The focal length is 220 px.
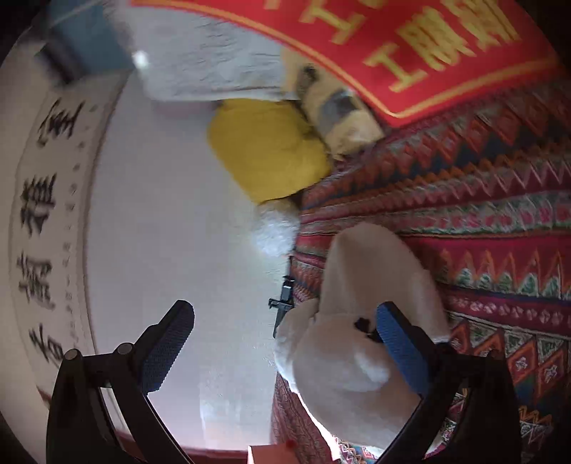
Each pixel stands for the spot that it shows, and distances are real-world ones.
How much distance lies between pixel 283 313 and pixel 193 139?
27.21 inches

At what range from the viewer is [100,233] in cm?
63.5

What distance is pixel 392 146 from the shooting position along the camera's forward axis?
0.876ft

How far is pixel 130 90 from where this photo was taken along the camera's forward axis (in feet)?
2.054

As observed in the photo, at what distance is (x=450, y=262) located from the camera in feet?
0.549

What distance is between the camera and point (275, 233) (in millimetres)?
661

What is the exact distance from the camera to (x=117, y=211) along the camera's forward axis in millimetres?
652

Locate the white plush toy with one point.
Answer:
[350, 357]

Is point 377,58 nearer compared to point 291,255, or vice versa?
point 377,58

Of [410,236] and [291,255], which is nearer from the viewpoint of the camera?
[410,236]

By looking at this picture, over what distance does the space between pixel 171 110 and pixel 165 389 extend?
3.874ft

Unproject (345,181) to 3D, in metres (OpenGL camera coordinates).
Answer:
(0.123, 0.105, -0.399)

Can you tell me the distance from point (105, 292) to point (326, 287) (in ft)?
2.773

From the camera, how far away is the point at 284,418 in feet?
1.690

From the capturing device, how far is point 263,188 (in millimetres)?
645

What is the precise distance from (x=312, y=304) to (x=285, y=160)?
0.351 meters

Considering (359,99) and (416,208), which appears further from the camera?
(359,99)

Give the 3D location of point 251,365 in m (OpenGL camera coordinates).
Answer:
(-0.126, -0.528, -0.775)
